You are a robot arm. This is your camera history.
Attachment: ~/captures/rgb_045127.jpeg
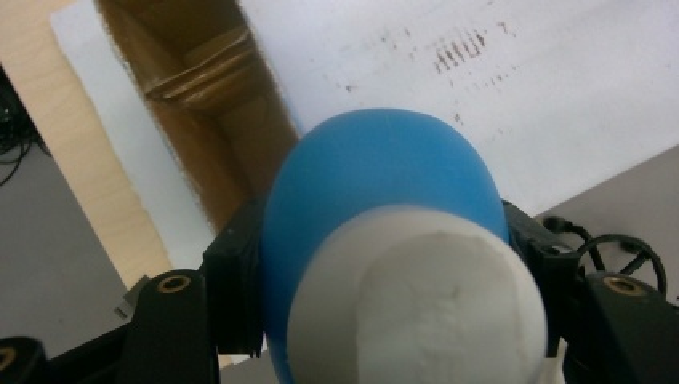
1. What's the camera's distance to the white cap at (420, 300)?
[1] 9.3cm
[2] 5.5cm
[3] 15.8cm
[2] 5.5cm
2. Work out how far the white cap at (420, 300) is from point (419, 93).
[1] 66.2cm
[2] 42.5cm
[2] 42.5cm
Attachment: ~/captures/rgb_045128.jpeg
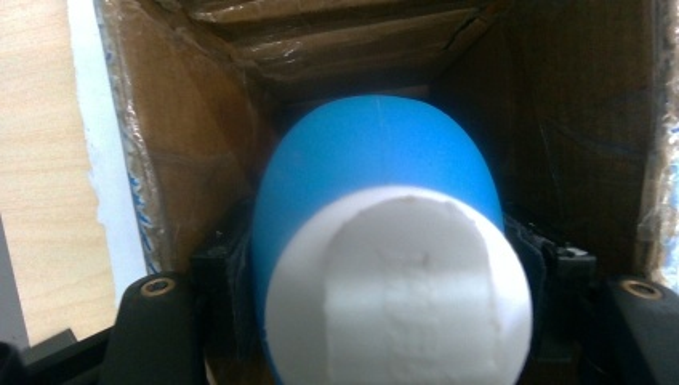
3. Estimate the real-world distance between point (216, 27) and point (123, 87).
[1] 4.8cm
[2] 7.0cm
[1] 4.8cm
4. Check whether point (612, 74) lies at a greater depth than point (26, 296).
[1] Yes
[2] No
[2] No
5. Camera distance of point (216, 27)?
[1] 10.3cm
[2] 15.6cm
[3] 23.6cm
[1] 10.3cm
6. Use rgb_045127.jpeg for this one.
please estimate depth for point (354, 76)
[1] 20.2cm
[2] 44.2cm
[2] 44.2cm
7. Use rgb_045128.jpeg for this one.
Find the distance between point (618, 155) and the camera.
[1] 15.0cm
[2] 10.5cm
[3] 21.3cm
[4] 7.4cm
[4] 7.4cm
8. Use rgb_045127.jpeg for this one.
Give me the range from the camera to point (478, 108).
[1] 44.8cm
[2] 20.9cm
[1] 44.8cm
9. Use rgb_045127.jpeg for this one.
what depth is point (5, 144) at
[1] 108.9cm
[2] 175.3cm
[1] 108.9cm
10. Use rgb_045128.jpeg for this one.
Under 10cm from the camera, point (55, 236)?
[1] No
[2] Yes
[1] No
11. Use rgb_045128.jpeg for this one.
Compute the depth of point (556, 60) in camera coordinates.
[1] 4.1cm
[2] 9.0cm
[2] 9.0cm
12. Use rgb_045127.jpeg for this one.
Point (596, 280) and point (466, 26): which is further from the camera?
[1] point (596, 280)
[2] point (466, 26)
[2] point (466, 26)
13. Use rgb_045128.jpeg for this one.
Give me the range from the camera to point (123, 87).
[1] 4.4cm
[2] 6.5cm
[2] 6.5cm
